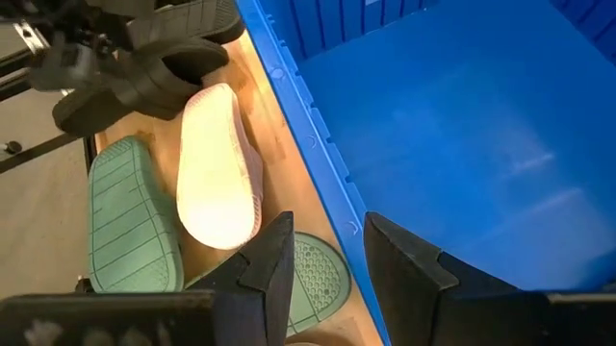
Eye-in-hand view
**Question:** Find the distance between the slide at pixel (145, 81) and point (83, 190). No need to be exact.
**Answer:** 1346 mm.

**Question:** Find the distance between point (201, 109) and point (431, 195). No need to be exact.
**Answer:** 324 mm.

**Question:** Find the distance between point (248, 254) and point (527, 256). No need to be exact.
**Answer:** 379 mm.

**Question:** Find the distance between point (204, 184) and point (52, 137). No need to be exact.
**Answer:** 1696 mm.

